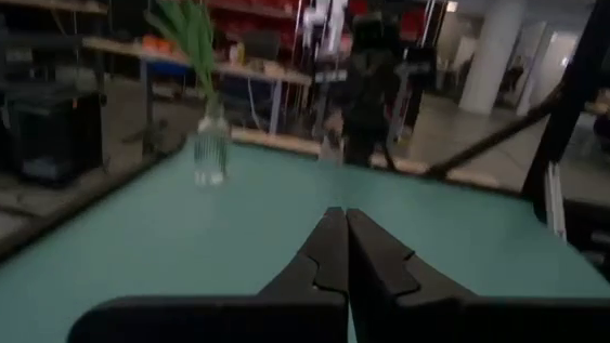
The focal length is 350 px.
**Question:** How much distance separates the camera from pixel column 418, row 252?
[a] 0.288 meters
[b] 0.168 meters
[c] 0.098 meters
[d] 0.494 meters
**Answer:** d

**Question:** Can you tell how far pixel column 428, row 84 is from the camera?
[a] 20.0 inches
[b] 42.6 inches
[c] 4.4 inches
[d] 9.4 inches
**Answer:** a

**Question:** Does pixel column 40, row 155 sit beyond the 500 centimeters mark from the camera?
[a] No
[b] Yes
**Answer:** a

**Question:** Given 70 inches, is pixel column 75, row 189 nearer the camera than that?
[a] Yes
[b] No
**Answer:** b

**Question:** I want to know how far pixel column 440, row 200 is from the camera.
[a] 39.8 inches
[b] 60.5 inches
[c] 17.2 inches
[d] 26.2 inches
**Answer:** d

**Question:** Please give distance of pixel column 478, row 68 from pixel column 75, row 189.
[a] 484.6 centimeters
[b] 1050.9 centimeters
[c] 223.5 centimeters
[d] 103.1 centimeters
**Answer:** a

